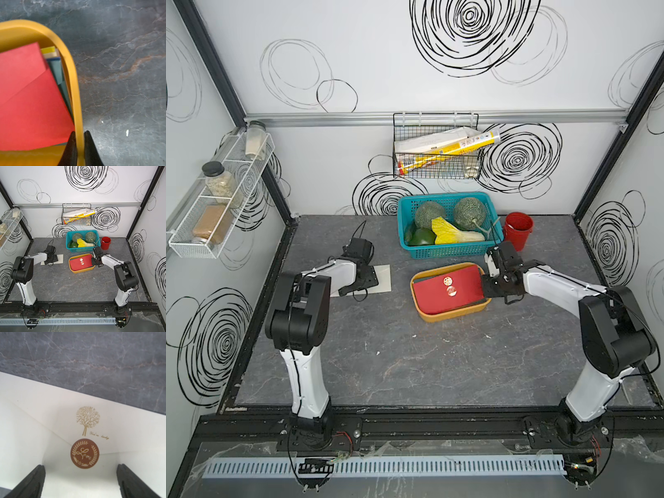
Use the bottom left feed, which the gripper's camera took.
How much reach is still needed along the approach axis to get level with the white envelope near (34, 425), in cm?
That'd be 1.9 cm.

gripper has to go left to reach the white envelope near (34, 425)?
Yes

